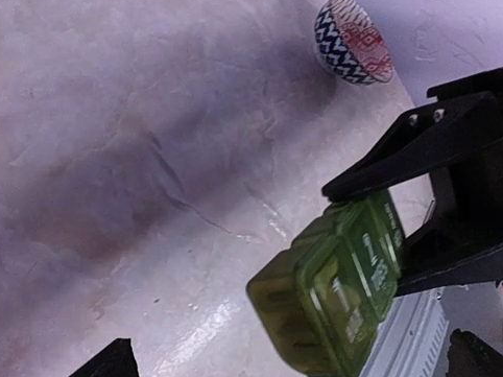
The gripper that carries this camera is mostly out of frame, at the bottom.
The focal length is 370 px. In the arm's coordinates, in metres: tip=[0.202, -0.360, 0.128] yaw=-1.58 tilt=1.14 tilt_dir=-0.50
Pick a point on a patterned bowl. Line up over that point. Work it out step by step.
Patterned bowl: at (348, 57)
Where the gripper would land: (286, 360)
Gap right in the picture ≈ 0.155 m
Gap up in the picture ≈ 0.271 m
Picture right, in the arm's axes = (cos(yaw), sin(yaw)) = (cos(-1.58), sin(-1.58)) = (-0.009, -1.000)
Picture up, in the arm's axes = (-sin(yaw), cos(yaw)) = (1.000, -0.009)
Move = gap right * picture right + gap up * picture up = 0.155 * (-0.009, -1.000) + 0.271 * (1.000, -0.009) = (0.270, -0.157) m
New position = tip + move = (0.202, -0.360) + (0.270, -0.157) = (0.472, -0.517) m
Length of the move = sqrt(0.270^2 + (-0.157)^2) = 0.312 m
Lined up before moving (within 0.02 m)? 0.312 >= 0.02, so no
